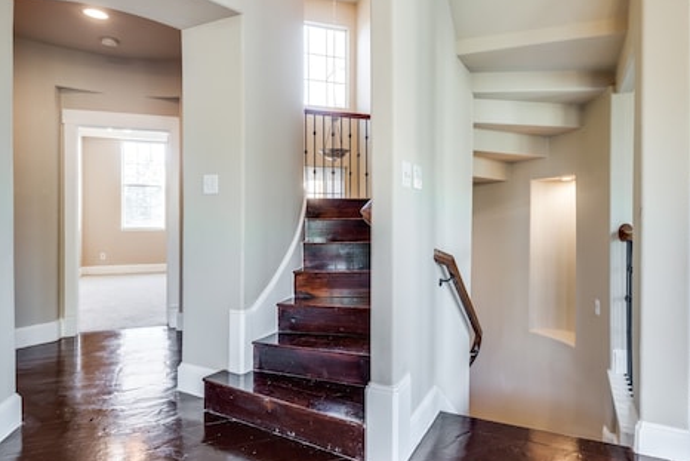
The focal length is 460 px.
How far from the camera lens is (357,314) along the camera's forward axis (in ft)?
9.95

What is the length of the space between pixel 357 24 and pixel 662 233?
5.66 meters

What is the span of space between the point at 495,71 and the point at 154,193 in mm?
9094

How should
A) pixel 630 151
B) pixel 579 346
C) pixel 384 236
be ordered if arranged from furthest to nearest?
1. pixel 579 346
2. pixel 630 151
3. pixel 384 236

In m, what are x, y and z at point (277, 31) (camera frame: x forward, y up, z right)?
(3.39, 1.43, -0.47)

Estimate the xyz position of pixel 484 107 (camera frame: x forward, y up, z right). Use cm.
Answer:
(369, 101, 115)

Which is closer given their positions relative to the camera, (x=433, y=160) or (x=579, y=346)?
(x=433, y=160)

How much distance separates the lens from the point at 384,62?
213cm

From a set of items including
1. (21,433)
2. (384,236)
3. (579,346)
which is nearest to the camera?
(384,236)

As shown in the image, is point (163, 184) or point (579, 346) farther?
point (163, 184)

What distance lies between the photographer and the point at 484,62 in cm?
336

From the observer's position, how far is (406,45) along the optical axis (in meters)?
2.24

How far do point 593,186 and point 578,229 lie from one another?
0.46m

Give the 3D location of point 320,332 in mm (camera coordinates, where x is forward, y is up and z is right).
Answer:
(3153, -687, -154)

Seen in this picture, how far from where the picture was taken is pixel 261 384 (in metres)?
2.78

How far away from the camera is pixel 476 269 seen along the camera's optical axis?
5.11 metres

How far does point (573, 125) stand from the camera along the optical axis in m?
3.78

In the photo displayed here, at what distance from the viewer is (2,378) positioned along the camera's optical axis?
8.63ft

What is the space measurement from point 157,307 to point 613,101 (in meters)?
5.83

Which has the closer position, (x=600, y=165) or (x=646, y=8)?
(x=646, y=8)

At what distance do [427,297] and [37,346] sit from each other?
381 centimetres

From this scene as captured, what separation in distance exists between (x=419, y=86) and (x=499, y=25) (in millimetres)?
1112

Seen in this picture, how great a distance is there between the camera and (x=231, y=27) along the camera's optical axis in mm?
3013
